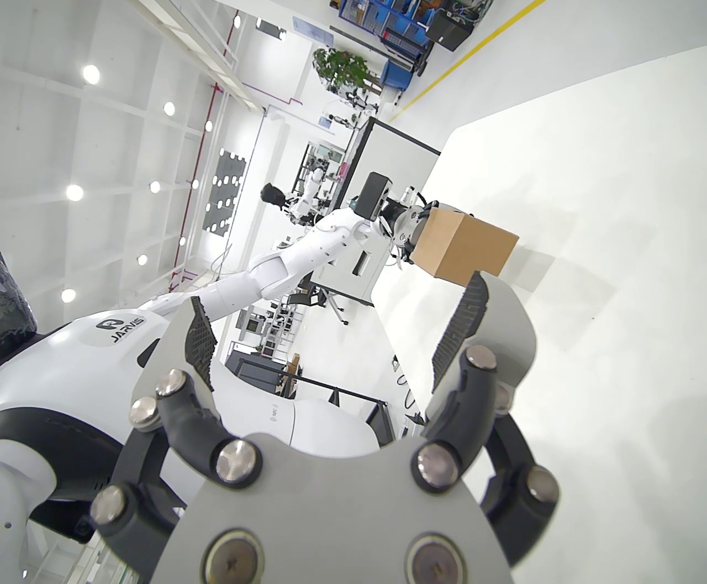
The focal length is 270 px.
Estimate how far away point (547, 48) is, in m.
1.449
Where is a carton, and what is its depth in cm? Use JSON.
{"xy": [463, 246], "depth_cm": 31.1}
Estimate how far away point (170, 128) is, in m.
4.597
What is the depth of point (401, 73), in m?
4.182
